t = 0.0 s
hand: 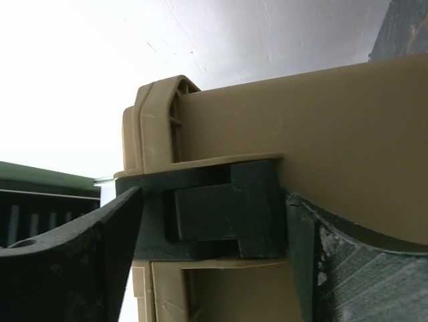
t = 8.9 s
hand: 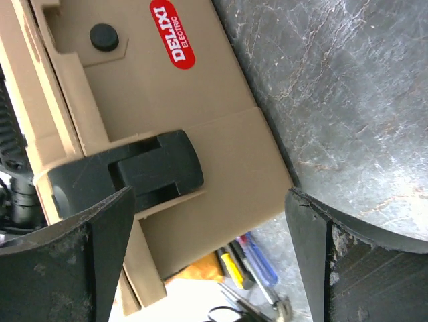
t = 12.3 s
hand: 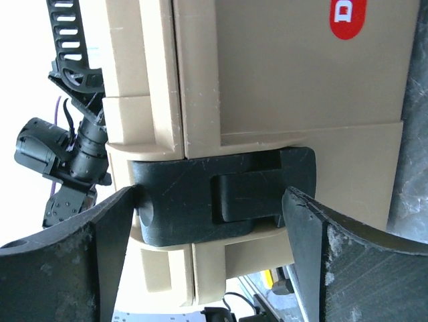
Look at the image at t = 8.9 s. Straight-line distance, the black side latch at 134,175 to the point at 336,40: 0.17 metres.
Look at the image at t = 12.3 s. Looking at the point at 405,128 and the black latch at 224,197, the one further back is the point at 405,128.
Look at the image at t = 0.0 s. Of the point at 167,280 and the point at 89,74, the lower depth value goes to the point at 167,280.
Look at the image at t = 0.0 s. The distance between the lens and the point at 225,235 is 0.13 metres.
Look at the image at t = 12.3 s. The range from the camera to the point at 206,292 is 0.15 metres.
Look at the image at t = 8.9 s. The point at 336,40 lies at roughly 0.17 metres from the camera.
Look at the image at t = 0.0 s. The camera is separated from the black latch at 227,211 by 0.13 metres.
